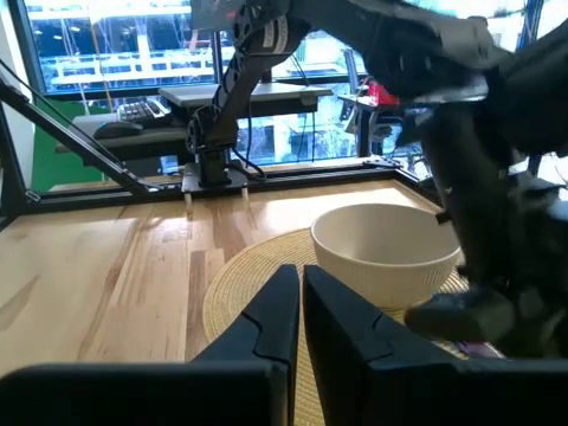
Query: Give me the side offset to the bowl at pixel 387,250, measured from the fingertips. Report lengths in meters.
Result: Close to 0.122 metres to the right.
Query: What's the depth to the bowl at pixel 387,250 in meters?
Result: 0.424 metres.
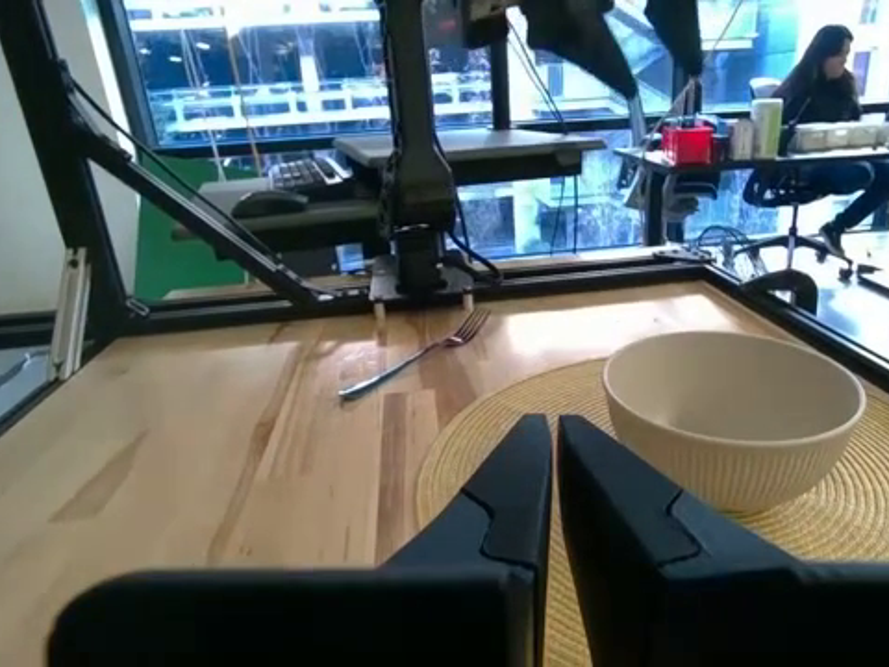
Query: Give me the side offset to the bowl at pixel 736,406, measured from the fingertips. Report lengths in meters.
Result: Close to 0.153 metres to the right.
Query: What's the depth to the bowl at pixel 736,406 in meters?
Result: 0.420 metres.
